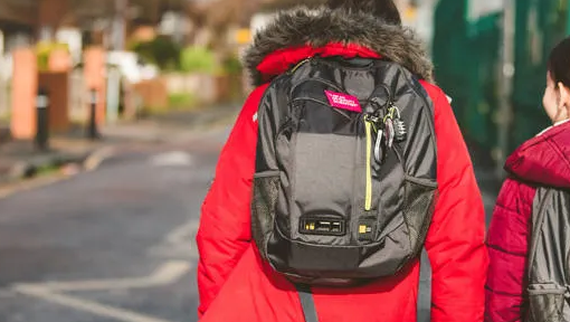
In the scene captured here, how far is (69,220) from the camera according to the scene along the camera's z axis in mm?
12906

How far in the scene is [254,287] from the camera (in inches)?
129

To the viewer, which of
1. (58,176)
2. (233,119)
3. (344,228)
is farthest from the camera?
(233,119)

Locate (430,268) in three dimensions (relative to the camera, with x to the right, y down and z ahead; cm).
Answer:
(36, 27, 324)

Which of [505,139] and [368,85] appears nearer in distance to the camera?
[368,85]

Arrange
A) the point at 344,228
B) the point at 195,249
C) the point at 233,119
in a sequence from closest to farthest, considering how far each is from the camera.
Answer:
the point at 344,228 → the point at 195,249 → the point at 233,119

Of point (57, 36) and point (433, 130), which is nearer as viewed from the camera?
point (433, 130)

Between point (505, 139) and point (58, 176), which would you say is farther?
point (58, 176)

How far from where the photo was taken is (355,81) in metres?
3.19

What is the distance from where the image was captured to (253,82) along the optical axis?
350cm

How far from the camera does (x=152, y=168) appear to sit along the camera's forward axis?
19.5 metres

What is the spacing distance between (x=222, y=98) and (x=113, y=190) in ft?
120

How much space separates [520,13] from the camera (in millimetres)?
11975

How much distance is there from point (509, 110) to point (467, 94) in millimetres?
6592

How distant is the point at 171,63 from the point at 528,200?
47.3m

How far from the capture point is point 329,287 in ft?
10.5

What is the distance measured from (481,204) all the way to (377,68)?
44 centimetres

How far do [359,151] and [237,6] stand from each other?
2958 inches

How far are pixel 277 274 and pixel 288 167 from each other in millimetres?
324

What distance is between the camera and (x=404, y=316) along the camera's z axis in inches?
128

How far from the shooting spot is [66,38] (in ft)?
171

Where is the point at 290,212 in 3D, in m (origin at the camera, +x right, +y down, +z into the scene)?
(0.01, 0.12, 3.06)

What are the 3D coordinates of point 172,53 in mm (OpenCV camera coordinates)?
(-4261, -4093, 49815)
